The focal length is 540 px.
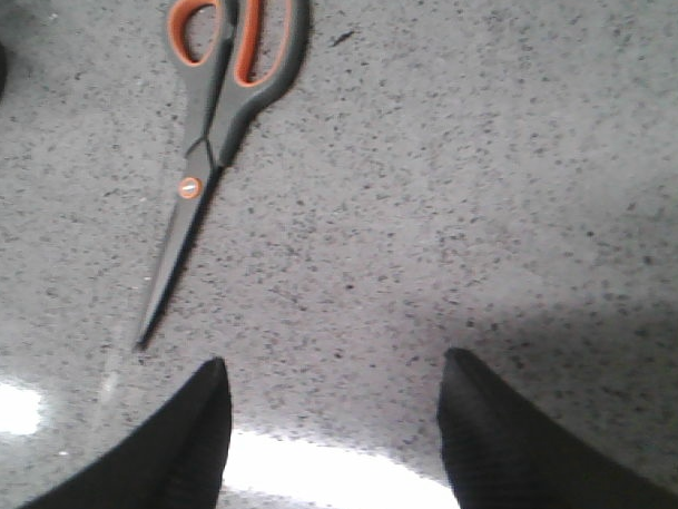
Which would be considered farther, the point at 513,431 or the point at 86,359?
the point at 86,359

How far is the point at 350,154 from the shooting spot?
0.810 ft

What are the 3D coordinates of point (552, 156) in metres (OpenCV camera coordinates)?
(0.085, -0.039, 0.218)

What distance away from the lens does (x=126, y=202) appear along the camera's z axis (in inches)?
11.03

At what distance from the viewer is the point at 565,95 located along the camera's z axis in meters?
0.222

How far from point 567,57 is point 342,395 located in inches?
6.57

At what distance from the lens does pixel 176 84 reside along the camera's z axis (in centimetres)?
28.8

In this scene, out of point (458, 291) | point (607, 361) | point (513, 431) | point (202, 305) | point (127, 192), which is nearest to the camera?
point (513, 431)

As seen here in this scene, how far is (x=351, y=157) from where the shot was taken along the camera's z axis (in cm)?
24.6

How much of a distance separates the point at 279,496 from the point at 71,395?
0.382 ft

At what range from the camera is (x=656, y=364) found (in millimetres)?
192

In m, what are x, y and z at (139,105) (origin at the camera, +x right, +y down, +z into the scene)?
(-0.107, -0.080, 0.292)

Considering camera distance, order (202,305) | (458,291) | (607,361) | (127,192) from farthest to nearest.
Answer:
(127,192)
(202,305)
(458,291)
(607,361)

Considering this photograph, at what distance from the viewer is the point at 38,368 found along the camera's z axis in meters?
0.274

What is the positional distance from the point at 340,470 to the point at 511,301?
9.5 centimetres

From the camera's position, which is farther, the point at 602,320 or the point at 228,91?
the point at 228,91

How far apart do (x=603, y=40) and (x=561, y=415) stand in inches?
5.87

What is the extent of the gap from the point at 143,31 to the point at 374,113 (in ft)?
0.491

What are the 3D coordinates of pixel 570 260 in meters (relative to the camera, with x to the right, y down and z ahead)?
(0.088, 0.002, 0.208)

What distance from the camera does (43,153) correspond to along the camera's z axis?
306mm

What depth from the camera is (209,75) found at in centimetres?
26.8

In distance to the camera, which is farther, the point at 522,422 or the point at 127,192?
the point at 127,192

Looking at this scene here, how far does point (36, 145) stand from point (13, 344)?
0.111 meters
